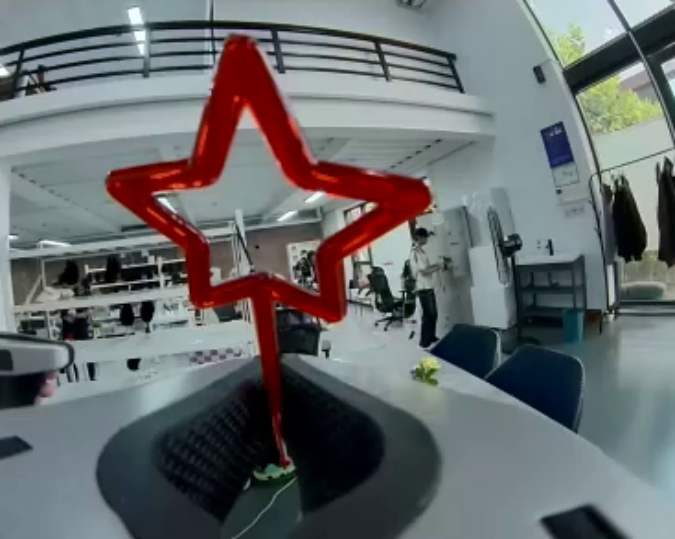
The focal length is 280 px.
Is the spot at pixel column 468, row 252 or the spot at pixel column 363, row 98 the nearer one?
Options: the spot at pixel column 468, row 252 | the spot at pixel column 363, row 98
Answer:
the spot at pixel column 363, row 98
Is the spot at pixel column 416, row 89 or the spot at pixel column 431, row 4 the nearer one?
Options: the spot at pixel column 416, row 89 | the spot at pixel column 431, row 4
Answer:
the spot at pixel column 416, row 89
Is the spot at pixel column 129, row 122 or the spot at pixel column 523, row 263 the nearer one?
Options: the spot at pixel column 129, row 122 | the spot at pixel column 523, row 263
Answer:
the spot at pixel column 129, row 122
